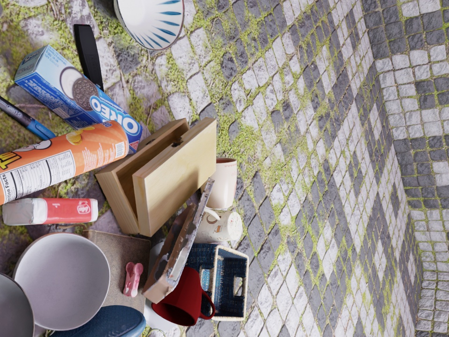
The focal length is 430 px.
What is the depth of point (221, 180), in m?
0.926
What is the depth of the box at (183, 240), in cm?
76.8
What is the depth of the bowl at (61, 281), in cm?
61.4
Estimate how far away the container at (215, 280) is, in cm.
90.5
